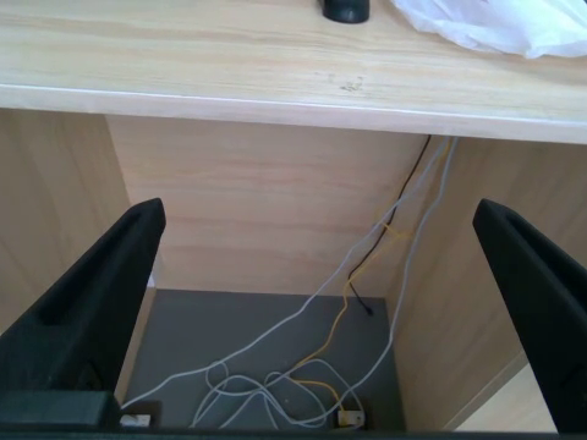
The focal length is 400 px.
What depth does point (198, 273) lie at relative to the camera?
122.8 cm

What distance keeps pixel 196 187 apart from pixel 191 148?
11.4 cm

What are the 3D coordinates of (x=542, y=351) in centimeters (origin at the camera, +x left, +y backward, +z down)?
(-6.2, -9.9, 3.3)

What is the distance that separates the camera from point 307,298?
1.268m

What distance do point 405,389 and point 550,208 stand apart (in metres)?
0.702

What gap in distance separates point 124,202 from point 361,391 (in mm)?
804

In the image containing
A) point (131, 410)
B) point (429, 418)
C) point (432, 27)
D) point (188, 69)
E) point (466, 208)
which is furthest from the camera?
point (131, 410)

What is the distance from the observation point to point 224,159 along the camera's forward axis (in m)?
0.931

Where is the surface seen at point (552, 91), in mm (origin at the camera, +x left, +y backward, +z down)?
(-231, -362, -115)

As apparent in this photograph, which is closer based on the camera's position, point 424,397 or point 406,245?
point 424,397

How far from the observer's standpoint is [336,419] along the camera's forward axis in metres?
1.055

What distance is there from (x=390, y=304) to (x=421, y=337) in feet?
0.772

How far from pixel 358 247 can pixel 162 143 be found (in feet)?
1.919

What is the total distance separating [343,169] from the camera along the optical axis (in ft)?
3.099

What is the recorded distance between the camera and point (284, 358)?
1.145m

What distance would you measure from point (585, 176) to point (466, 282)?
1.078 ft

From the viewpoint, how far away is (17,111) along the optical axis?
0.590m

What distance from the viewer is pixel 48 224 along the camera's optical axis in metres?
0.670

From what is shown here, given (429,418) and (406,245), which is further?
(406,245)

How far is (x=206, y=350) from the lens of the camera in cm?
114.6

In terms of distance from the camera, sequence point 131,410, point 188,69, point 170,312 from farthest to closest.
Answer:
point 170,312 > point 131,410 > point 188,69

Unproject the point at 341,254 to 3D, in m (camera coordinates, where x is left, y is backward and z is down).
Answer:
(-0.136, -1.155, 0.103)

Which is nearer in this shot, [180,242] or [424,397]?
[424,397]
